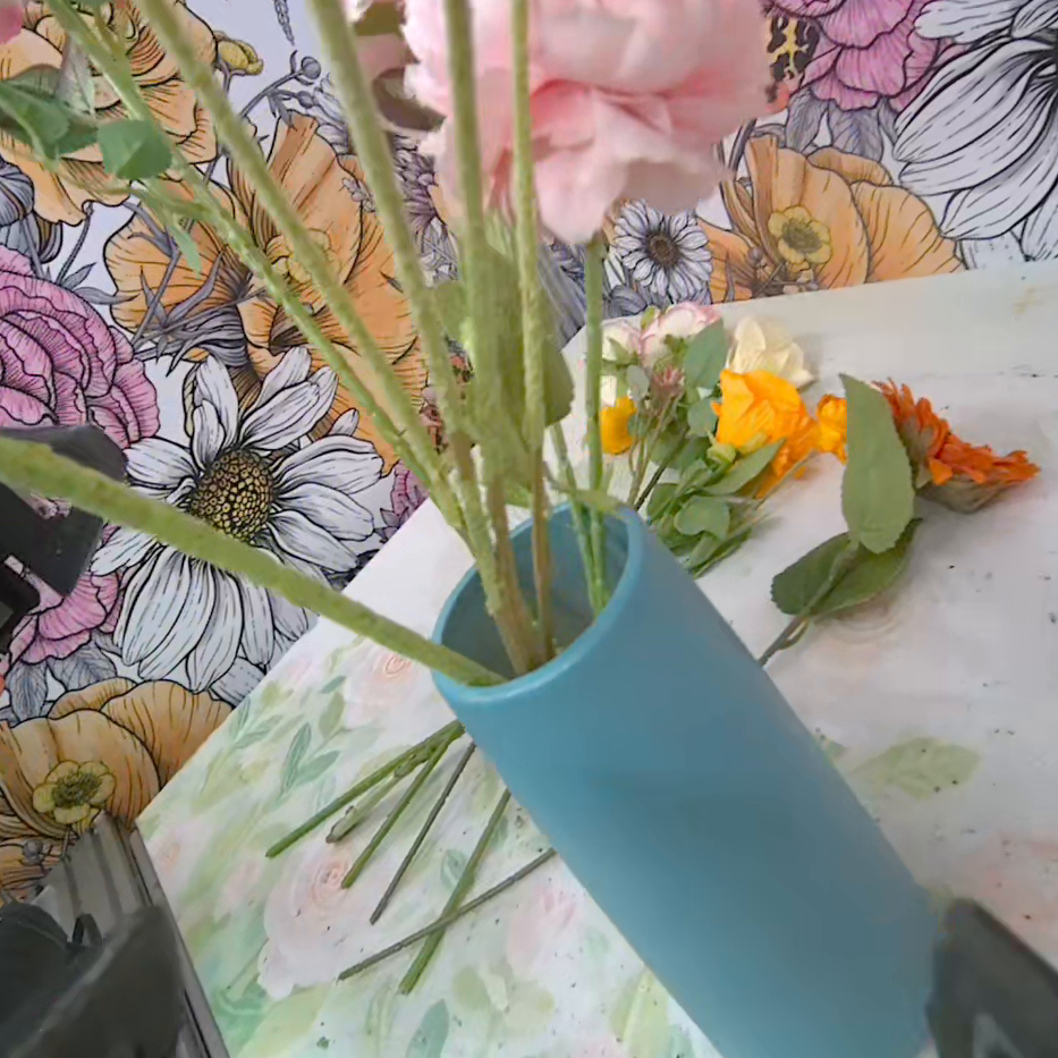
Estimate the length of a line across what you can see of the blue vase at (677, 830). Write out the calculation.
Real size ≈ 8.0 cm
Endpoints: (592, 897), (808, 730)
Size in pixels = √((808 − 592)² + (897 − 730)²) = 273 px
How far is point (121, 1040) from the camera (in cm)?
8.0
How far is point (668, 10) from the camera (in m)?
0.130
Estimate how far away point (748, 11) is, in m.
0.135
